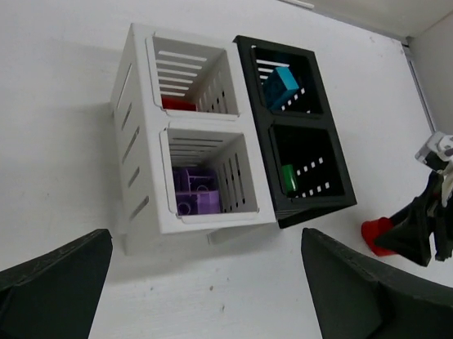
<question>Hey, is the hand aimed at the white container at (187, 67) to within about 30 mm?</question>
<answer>No.</answer>
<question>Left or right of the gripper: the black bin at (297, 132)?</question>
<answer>Right.</answer>
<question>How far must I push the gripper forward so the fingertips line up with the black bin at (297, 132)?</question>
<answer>Roughly 185 mm.</answer>
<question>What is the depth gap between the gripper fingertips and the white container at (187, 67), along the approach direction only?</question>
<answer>Roughly 234 mm.</answer>
